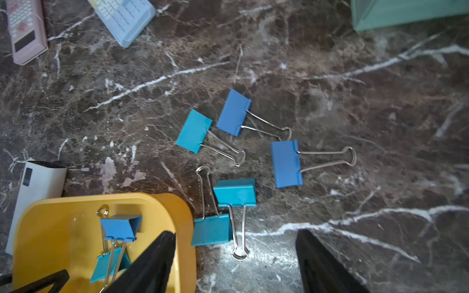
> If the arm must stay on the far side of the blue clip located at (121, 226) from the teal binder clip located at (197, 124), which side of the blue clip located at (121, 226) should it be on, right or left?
left
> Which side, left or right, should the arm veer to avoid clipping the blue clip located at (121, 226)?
right
